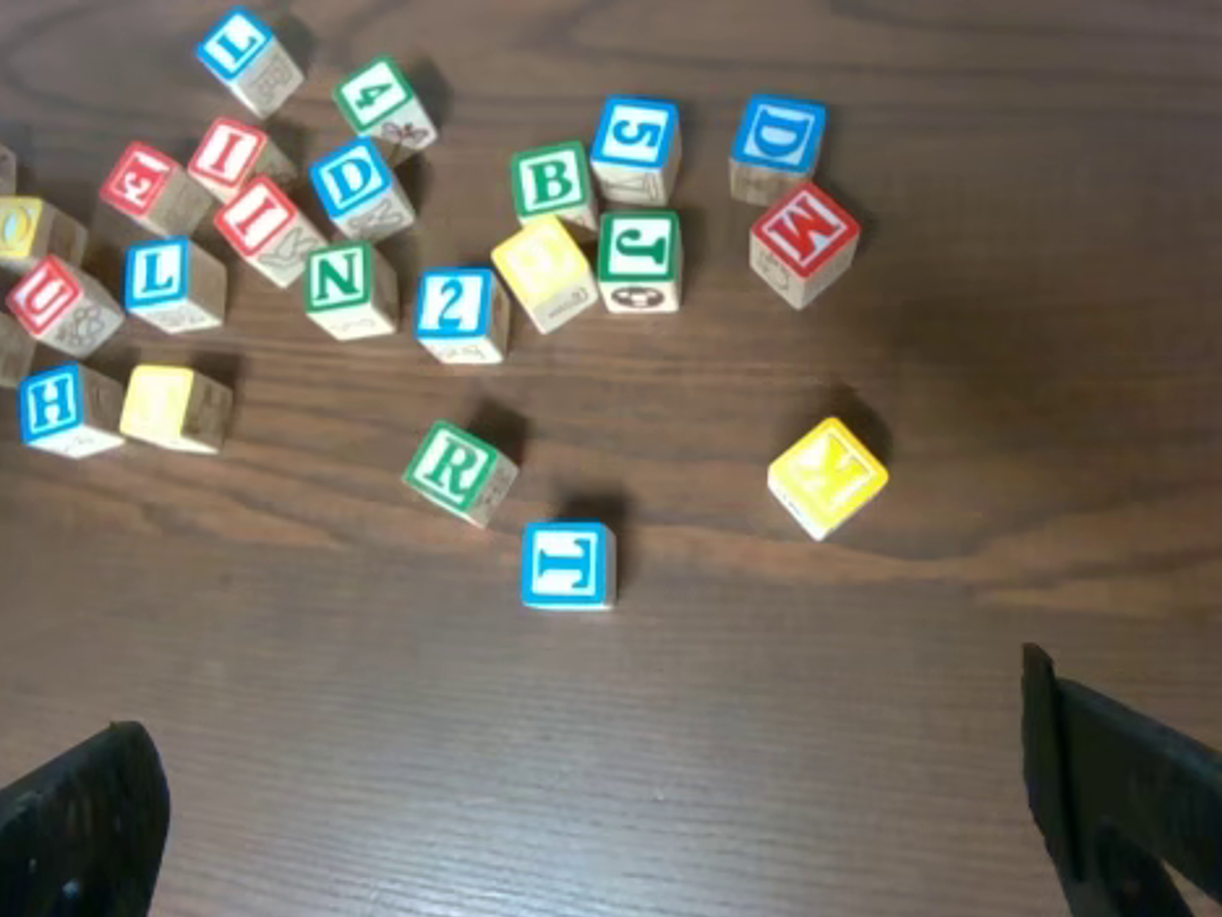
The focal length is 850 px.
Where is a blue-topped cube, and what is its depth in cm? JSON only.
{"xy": [565, 549], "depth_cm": 30.9}
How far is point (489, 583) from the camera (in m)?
0.343
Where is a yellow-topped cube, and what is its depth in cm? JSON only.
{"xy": [541, 262], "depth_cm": 33.5}
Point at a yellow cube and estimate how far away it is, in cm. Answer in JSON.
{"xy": [176, 414], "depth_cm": 35.3}
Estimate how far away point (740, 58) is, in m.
0.373
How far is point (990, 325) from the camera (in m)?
0.327
